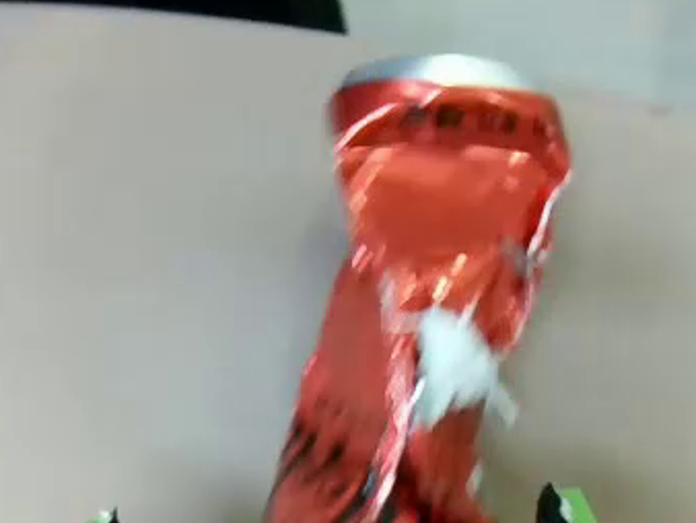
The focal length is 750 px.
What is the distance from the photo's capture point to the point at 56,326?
199mm

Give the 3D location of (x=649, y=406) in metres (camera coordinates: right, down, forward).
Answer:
(0.076, 0.035, 0.177)

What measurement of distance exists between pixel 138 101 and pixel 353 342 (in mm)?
102

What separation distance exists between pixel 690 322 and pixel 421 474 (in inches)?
3.46

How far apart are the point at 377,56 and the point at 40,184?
0.334 feet

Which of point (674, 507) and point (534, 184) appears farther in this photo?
point (674, 507)

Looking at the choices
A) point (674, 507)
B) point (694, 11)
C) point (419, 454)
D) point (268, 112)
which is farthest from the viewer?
point (694, 11)

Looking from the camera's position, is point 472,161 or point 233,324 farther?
point 233,324

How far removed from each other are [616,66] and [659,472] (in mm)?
1041

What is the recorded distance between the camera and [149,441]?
0.191 metres

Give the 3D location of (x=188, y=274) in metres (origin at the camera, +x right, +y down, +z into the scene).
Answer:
(-0.042, 0.003, 0.196)

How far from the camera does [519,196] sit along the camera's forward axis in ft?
0.488

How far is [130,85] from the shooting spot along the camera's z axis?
0.205 metres

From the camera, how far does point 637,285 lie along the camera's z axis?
181 mm

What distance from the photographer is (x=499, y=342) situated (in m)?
0.150

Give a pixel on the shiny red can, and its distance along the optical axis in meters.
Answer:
[414, 398], 0.139 meters

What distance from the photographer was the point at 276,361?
0.621ft

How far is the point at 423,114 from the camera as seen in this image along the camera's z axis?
5.73 inches
